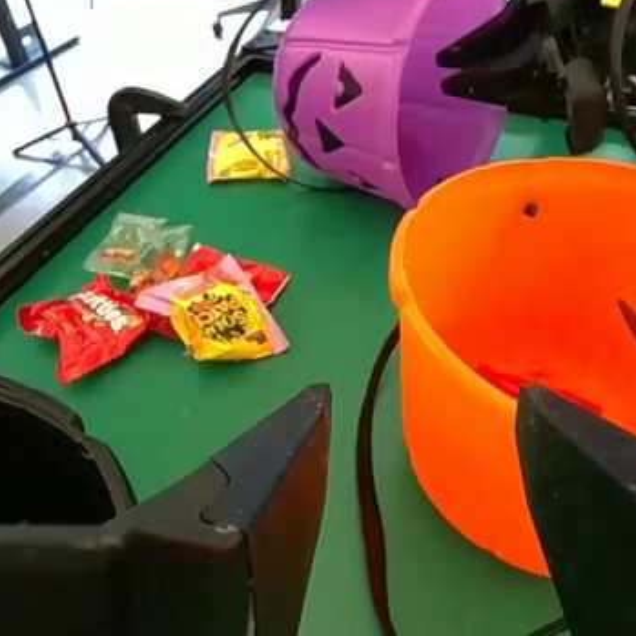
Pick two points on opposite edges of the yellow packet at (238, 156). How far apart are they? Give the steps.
Real size ~ 6.9 cm
Endpoints: (210, 156), (287, 156)
Size in the image = 287 - 210 = 77 px
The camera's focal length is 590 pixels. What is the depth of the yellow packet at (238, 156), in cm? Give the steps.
Depth = focal length * real size / size in the image = 590 * 6.9 / 77 = 52.9 cm
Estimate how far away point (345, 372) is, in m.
0.37
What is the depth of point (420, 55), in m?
0.49
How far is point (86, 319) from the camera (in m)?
0.37
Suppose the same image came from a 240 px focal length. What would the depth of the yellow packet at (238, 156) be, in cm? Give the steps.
Depth = focal length * real size / size in the image = 240 * 6.9 / 77 = 21.5 cm
